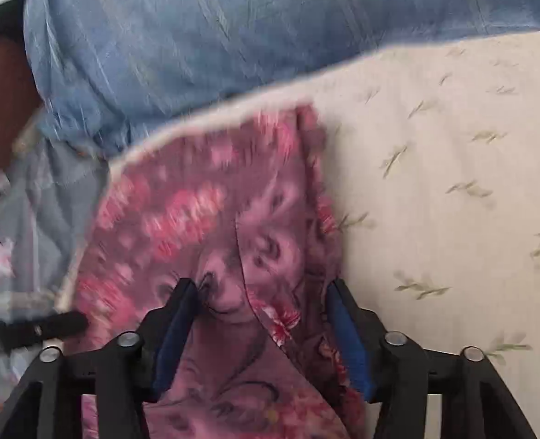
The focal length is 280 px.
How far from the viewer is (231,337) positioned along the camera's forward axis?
10.5 cm

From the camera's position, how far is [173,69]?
0.328 meters

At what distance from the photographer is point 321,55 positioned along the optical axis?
27.7 centimetres

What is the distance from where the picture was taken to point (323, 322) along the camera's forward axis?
0.359ft

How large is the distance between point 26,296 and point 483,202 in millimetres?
472

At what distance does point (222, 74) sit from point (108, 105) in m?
0.213

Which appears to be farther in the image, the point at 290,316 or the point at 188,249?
the point at 188,249

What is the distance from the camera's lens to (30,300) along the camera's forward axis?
0.857 feet

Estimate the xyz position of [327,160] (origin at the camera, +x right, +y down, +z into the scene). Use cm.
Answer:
(3.5, -3.6, 17.0)

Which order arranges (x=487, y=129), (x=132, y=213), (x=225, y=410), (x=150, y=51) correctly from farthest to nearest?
1. (x=150, y=51)
2. (x=132, y=213)
3. (x=487, y=129)
4. (x=225, y=410)

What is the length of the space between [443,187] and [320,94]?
0.126 meters

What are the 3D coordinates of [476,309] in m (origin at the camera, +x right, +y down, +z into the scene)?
(0.087, 0.039, 0.092)

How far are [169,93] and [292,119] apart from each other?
278 mm

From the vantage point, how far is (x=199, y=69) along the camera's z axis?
1.056 ft

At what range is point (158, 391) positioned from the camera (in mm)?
64

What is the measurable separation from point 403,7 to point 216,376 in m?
0.356

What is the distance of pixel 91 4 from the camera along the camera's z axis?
264 mm

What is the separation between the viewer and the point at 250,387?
0.090 meters

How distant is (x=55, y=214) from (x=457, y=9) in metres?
0.598

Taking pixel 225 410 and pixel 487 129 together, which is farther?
pixel 487 129

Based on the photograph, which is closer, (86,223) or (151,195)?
(151,195)

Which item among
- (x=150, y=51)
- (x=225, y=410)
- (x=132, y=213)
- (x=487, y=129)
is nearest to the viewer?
(x=225, y=410)

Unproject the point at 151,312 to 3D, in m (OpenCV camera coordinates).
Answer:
(-0.042, 0.034, 0.091)
